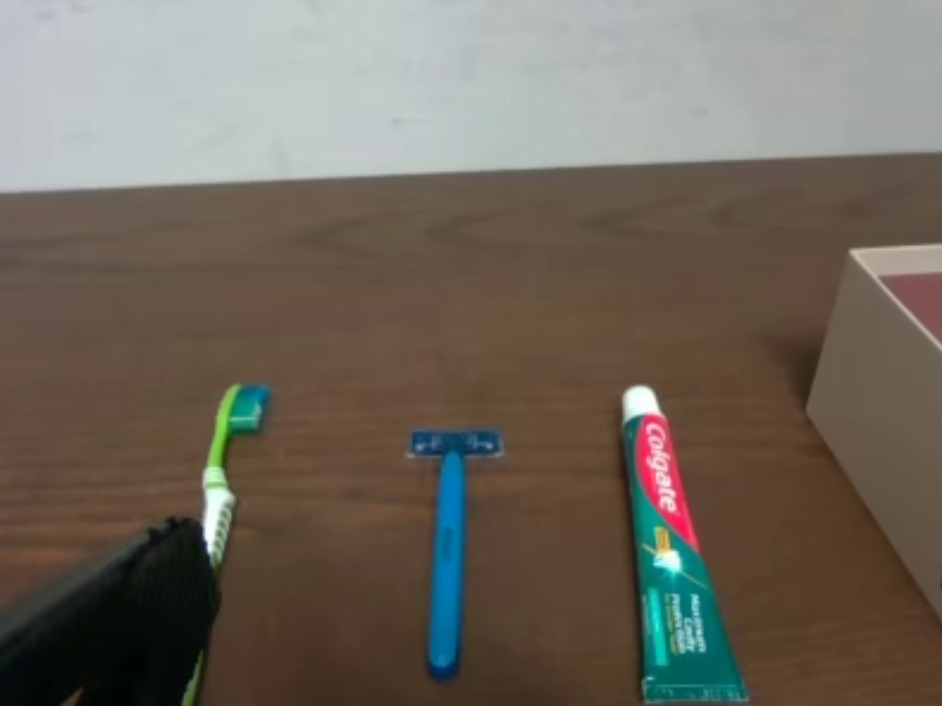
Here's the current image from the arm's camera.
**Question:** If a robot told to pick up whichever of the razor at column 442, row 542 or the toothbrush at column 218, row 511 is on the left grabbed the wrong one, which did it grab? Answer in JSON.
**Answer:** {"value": "the razor"}

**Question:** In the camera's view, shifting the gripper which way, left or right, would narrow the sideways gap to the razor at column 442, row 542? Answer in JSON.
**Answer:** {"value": "left"}

